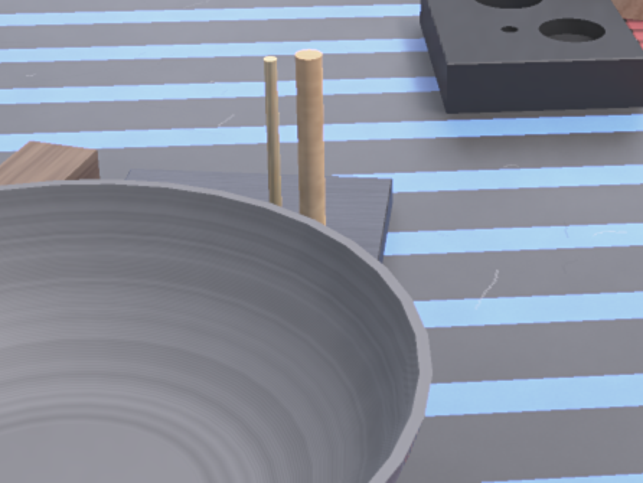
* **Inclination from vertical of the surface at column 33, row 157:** 90 deg
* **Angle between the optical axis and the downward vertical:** 61 deg
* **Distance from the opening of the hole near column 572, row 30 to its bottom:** 0.7 cm
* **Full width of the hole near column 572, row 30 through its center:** 2.8 cm
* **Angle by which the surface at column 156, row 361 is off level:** 29 deg
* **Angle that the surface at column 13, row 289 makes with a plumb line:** 42 deg
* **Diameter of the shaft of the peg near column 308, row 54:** 0.8 cm
